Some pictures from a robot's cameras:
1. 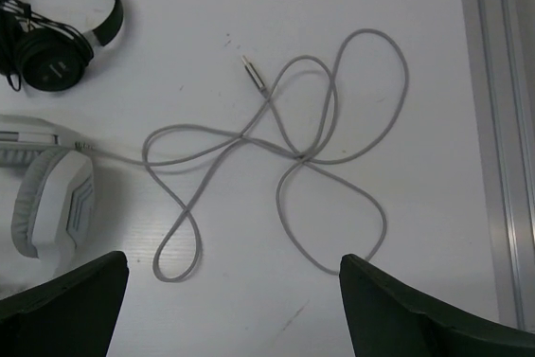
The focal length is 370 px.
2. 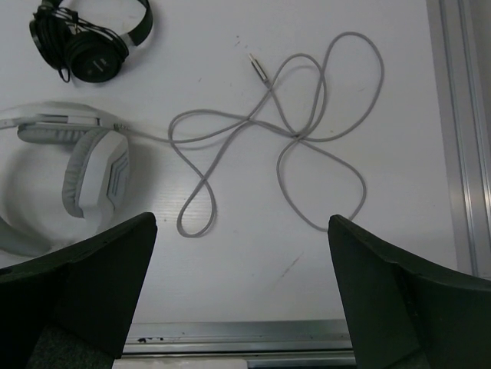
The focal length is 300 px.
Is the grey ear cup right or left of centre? left
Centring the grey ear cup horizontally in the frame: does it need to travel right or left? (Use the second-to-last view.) right
